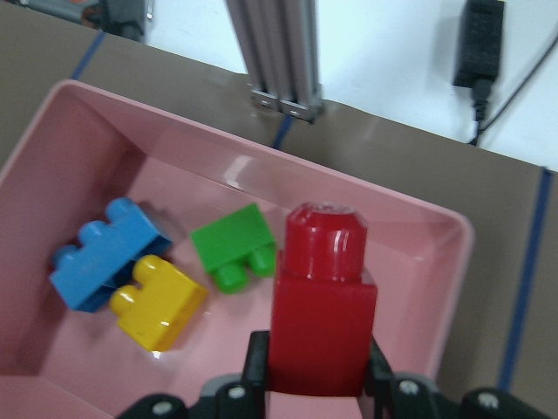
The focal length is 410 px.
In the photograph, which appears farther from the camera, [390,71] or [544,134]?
[390,71]

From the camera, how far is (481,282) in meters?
0.330

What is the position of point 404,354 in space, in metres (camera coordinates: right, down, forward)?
(0.095, 0.111, 0.311)

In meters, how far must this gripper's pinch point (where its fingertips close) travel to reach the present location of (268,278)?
0.194

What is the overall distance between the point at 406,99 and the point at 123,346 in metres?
0.386

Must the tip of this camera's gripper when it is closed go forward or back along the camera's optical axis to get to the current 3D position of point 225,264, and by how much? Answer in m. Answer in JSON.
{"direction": "forward", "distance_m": 0.165}

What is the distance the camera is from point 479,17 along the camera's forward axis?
1.416 ft

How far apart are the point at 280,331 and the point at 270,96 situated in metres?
0.301

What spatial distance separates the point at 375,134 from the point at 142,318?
10.25 inches

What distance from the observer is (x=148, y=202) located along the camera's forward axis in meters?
0.393

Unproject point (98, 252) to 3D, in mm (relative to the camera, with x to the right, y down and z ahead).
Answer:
(-150, 36, 335)

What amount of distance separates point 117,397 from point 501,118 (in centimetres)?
44.4

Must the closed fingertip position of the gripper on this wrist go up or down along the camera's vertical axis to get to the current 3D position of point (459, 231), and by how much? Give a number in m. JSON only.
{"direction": "up", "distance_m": 0.043}

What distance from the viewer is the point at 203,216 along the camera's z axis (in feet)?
1.248

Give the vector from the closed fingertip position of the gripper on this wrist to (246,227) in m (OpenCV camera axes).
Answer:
(-0.040, -0.043, 0.172)

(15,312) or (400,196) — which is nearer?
(400,196)

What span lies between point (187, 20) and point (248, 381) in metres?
0.550

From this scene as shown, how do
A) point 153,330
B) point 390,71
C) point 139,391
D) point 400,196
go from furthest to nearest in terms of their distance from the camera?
point 390,71, point 139,391, point 153,330, point 400,196

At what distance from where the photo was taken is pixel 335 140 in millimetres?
387

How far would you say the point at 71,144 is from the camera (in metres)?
0.328

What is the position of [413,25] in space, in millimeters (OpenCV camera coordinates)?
(159, -220, 485)

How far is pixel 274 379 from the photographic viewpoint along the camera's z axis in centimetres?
12.2

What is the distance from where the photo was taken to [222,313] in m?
0.351

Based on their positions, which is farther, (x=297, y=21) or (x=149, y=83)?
(x=149, y=83)

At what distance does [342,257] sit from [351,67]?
403mm

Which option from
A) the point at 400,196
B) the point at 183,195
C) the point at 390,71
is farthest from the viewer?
the point at 390,71

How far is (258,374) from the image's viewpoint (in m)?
0.117
